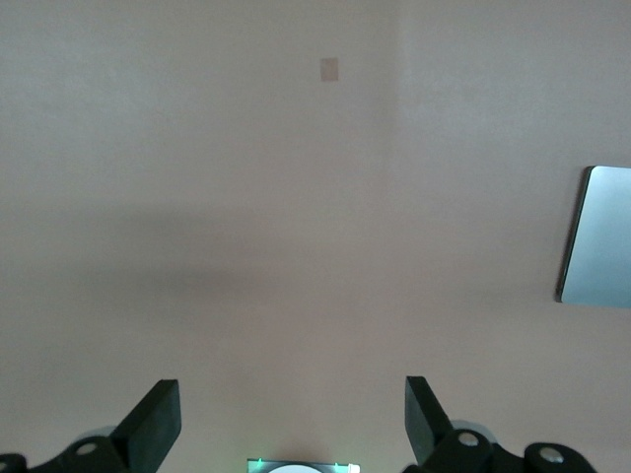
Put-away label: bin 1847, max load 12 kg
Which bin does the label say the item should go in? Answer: The label says it should go in bin 1847.
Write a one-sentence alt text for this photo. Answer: Two black gripper fingers reach in from the bottom over a plain beige surface, with a flat bluish-grey object at the right edge.
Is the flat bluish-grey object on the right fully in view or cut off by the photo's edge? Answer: Cut off by the edge
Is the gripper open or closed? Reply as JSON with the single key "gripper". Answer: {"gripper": "open"}
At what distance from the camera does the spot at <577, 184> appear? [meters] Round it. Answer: Roughly 0.55m
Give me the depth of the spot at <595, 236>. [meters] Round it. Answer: Roughly 0.56m
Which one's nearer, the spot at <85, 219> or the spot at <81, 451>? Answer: The spot at <81, 451>
